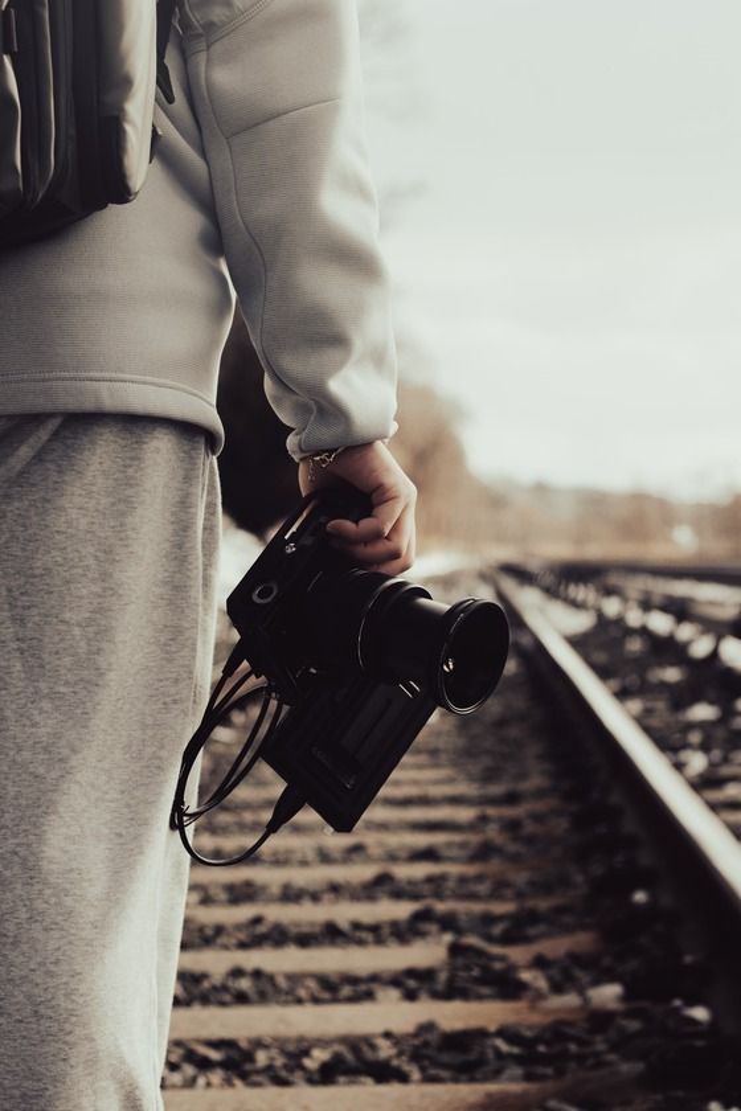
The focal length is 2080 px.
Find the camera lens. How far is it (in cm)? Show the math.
Position in the image: (410, 635)
Edge pixels: (307, 601), (503, 667)
Size in the image = sqrt((503 - 307)^2 + (667 - 601)^2) = 207 px
True size: about 13.0 cm
Depth = focal length * true size / size in the image = 2080 * 13.0 / 207 = 130.6 cm
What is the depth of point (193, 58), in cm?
131.8
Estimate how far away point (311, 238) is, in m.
1.303
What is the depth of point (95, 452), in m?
1.237
